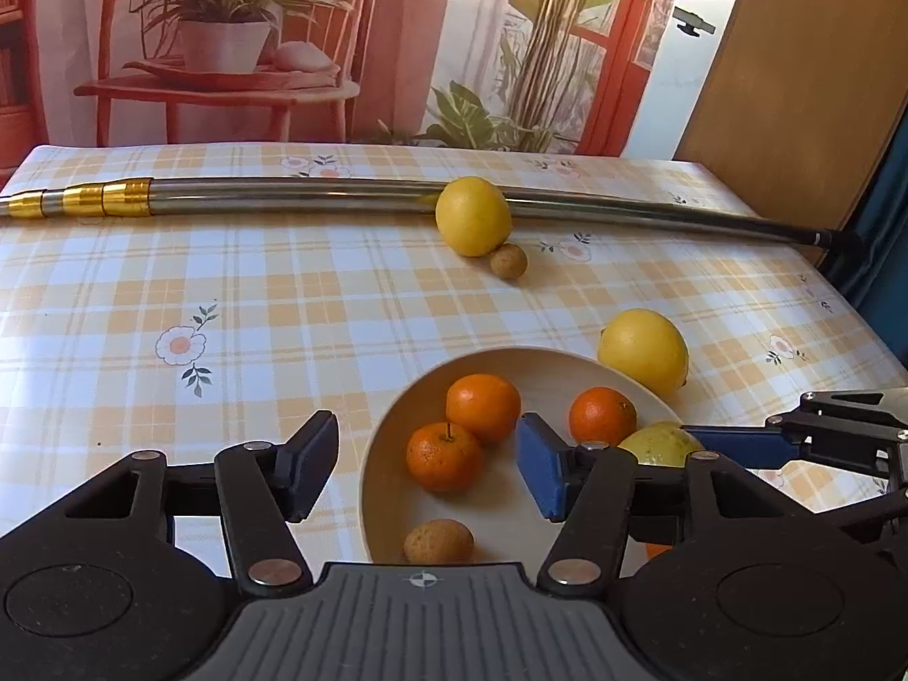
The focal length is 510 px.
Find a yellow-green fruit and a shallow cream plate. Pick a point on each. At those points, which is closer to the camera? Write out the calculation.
Yellow-green fruit: pixel (473, 217), depth ≈ 36.3 cm
Shallow cream plate: pixel (499, 512), depth ≈ 23.4 cm
Comparison: 23.4 < 36.3
Answer: shallow cream plate
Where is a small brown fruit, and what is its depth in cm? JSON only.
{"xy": [435, 543], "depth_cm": 19.7}
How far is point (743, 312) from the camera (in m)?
0.411
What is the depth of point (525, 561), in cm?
21.6
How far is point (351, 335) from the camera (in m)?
0.312
